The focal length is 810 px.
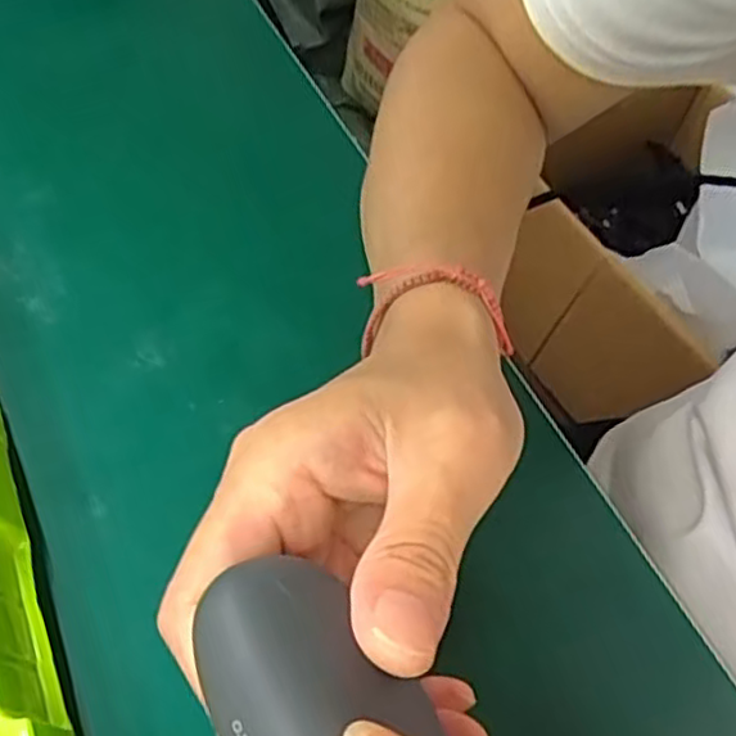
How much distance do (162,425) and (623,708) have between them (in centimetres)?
17.6

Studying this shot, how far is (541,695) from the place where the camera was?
0.243 meters

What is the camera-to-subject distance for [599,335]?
0.830 metres

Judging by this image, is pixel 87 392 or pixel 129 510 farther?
pixel 87 392

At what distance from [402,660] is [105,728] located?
112mm

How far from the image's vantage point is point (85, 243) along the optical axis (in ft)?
1.108

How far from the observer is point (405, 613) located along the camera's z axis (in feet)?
0.493

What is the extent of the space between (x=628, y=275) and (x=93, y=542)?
0.696 metres

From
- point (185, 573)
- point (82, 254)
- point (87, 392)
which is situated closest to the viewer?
point (185, 573)

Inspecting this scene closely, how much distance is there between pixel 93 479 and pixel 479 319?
0.439 feet

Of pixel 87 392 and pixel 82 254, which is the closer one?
pixel 87 392

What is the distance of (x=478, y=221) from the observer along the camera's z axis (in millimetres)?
289

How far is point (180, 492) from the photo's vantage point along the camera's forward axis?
0.856 feet

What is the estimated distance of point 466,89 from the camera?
346mm

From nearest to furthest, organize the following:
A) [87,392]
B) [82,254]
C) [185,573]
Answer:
[185,573] < [87,392] < [82,254]

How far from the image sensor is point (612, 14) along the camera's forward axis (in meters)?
0.310

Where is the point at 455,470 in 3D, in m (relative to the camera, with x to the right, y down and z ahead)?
(0.018, 0.023, 0.174)

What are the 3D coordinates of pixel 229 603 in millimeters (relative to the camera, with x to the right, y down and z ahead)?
(-27, 46, 151)

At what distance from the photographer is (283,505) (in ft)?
0.571

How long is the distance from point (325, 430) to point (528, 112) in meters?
0.221

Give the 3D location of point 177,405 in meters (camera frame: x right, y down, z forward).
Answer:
(-0.069, 0.015, 0.286)

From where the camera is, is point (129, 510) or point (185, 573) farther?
point (129, 510)

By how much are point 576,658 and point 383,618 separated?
0.124 meters
